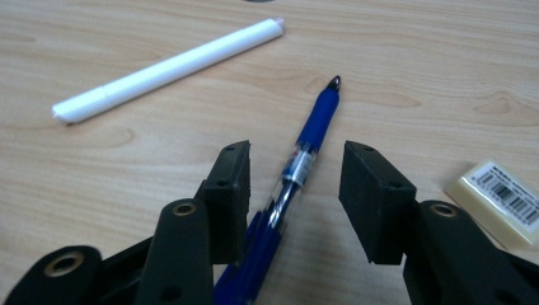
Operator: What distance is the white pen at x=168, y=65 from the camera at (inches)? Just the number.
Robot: 6.4
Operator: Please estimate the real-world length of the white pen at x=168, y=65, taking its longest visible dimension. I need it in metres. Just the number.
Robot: 0.144
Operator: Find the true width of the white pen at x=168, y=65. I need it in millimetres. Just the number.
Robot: 12
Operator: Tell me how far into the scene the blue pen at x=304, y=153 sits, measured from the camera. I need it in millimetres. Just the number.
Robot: 125
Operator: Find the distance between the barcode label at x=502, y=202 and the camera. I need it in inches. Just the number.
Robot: 4.3
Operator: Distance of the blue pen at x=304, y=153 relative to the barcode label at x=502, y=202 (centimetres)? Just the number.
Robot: 8.0
